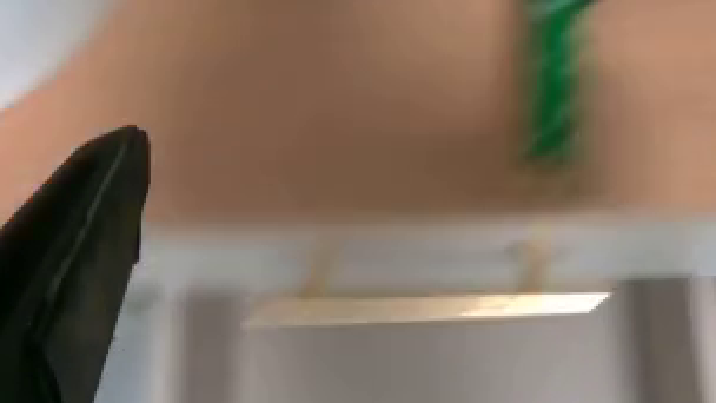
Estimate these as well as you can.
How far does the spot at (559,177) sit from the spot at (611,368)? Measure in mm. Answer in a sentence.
The distance separating the spot at (611,368) and the spot at (559,177) is roughly 423 millimetres.

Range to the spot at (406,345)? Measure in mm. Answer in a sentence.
From the lens, the spot at (406,345) is about 624 millimetres away.

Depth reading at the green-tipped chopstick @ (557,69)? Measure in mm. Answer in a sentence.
The range from the camera to the green-tipped chopstick @ (557,69) is 228 millimetres.

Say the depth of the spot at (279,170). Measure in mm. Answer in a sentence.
The spot at (279,170) sits 230 millimetres from the camera.

